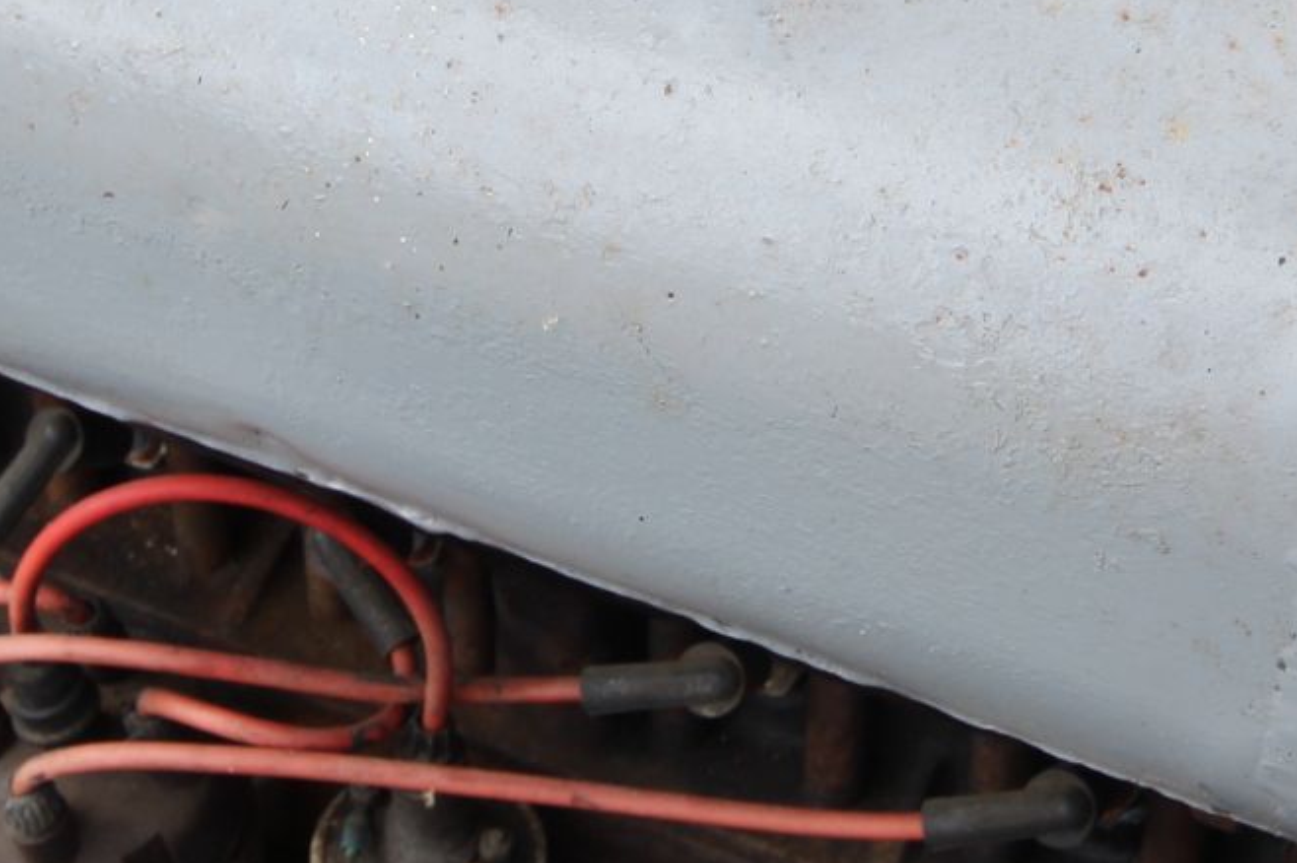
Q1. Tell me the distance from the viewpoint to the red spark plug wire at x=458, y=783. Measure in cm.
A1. I'd estimate 84.1 centimeters.

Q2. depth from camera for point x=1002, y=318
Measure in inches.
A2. Looks like 26.7 inches.

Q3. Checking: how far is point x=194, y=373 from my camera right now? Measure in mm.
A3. Its depth is about 760 millimeters.

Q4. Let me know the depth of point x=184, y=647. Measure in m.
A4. 0.889 meters.

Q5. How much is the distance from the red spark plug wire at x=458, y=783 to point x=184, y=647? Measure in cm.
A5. The distance is about 9.0 centimeters.

